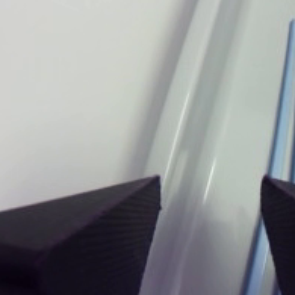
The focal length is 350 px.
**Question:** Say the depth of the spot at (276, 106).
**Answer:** 16.3 cm

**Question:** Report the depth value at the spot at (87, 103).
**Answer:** 18.7 cm

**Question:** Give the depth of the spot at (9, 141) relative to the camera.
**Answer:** 19.0 cm

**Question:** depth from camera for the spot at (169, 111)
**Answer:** 12.7 cm

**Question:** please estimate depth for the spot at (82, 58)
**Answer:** 19.6 cm

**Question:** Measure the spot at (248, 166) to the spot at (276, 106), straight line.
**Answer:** 3.5 cm

